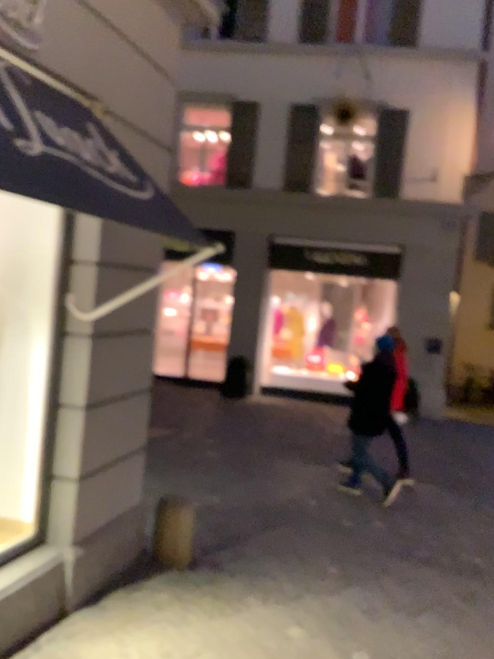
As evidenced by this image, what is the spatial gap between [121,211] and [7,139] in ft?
1.63

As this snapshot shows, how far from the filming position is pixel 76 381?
13.5 feet

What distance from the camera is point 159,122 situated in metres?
4.51

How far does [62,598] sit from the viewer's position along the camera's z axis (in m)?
4.10

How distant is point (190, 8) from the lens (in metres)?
4.57

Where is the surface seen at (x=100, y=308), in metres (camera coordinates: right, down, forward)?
(-0.84, -0.12, 4.28)

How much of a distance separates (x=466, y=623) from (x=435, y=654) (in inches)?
19.1

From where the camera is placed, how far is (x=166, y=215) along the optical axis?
3.15m

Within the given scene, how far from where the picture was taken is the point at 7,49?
310 centimetres

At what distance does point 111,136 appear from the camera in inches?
150

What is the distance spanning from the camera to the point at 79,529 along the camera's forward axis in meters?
4.35

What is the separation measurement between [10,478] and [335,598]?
2129 mm

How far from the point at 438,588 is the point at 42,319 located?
3.09 metres

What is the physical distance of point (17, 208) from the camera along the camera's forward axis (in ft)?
13.7

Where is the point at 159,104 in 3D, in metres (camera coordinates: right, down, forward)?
(-0.52, -1.34, 4.46)

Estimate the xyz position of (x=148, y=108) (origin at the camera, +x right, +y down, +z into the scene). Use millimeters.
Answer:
(-572, -1290, 4358)
